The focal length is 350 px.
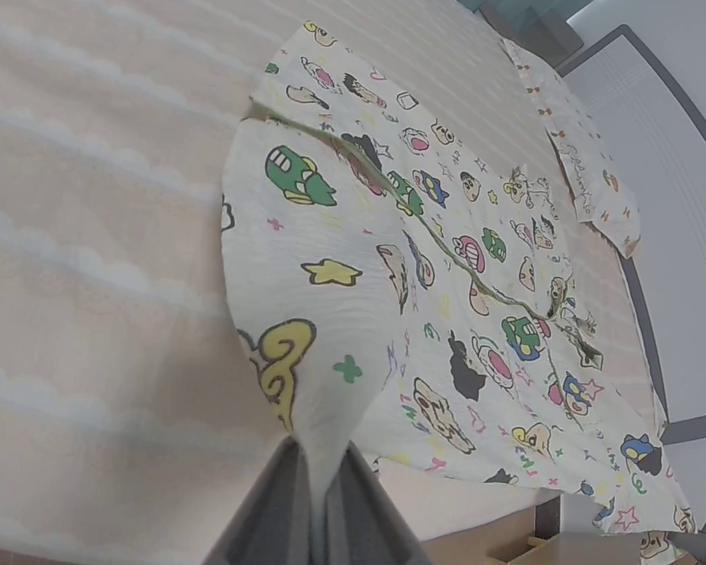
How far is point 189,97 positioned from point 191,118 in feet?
0.08

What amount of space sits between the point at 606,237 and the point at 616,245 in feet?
0.14

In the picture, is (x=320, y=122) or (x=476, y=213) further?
(x=476, y=213)

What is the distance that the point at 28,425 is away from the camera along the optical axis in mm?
119

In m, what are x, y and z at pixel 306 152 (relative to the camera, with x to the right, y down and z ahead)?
(-0.036, -0.104, 0.261)

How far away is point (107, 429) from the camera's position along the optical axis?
0.470ft

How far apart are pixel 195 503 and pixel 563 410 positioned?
394 mm

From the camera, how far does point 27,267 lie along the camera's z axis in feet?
0.45

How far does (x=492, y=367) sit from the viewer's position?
0.30 meters

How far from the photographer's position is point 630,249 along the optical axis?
0.95 metres

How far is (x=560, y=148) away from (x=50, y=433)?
1075 millimetres

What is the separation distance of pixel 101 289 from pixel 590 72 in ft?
5.68

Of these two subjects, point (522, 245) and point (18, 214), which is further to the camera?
point (522, 245)

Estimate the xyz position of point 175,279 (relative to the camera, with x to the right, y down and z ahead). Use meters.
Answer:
(-0.106, -0.001, 0.190)

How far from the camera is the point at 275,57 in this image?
30.6 cm

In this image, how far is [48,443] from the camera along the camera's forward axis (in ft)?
0.41

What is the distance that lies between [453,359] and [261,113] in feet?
0.85

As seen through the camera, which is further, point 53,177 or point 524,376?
point 524,376

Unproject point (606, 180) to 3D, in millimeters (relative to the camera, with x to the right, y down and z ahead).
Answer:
(650, -246, 754)

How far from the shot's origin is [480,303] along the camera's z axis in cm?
33.4

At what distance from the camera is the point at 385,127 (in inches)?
14.27

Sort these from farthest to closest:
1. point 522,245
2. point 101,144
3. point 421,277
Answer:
1. point 522,245
2. point 421,277
3. point 101,144

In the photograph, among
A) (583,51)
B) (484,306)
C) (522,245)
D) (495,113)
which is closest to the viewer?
(484,306)
